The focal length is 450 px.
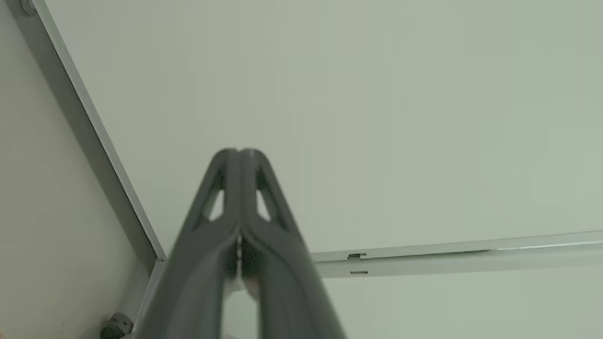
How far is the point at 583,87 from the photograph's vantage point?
68.6 cm

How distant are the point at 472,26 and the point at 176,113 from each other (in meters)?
0.455

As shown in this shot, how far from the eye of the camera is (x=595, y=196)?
0.819 meters

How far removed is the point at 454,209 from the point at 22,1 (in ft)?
2.690

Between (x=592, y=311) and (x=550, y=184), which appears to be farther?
(x=592, y=311)

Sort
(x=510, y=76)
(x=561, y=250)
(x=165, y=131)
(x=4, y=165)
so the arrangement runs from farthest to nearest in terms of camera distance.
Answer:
(x=561, y=250), (x=165, y=131), (x=510, y=76), (x=4, y=165)

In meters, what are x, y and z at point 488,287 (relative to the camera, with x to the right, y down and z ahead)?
(0.365, 0.231, 0.974)

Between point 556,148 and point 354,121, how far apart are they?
30.8cm

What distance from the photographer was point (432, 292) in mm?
990

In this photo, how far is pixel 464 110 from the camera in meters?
0.720

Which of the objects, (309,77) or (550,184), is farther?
(550,184)

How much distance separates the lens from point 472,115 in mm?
725

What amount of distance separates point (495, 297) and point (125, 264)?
75.8 cm

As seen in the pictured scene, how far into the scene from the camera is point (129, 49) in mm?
656

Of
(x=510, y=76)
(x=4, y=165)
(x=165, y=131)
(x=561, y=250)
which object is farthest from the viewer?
(x=561, y=250)

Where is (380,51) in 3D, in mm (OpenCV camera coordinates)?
(112, -170, 660)

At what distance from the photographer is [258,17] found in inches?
24.68

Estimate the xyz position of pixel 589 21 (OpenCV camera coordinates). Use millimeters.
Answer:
(367, -191, 622)

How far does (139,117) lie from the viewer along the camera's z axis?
2.407 feet

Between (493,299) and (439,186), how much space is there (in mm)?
332

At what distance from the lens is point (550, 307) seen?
100.3 centimetres

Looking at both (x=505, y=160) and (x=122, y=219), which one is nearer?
(x=505, y=160)

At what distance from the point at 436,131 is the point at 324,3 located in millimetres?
275
